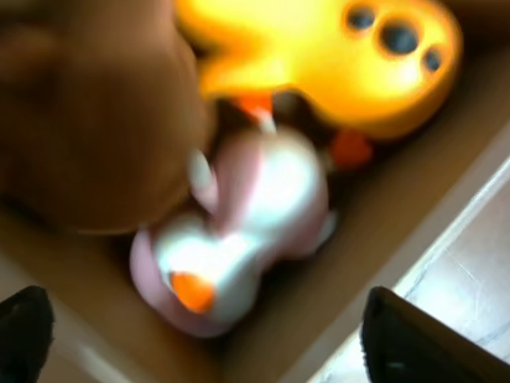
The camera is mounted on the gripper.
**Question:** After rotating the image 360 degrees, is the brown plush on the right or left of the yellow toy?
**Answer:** left

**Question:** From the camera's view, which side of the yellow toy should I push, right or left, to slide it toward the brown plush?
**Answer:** right

